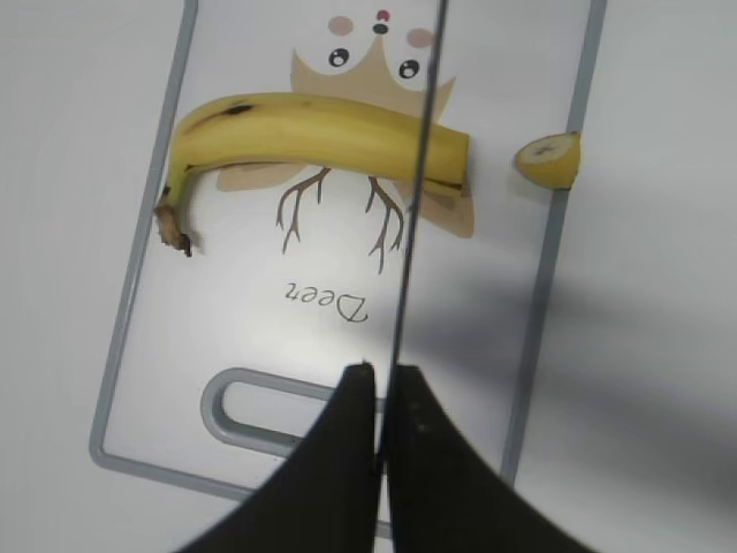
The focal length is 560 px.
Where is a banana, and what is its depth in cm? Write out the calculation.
Position in the image: (548, 160)
Edges: (515, 160), (579, 160)
Span in the image = 579 − 515 = 64 px
Physical span ≈ 3.0 cm
Distance from the camera = focal length × physical span ÷ span in the image = 560 × 3.0 ÷ 64 = 26.2 cm
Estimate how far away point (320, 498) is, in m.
0.072
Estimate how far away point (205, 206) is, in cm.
31.1
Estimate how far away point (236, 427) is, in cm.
30.8
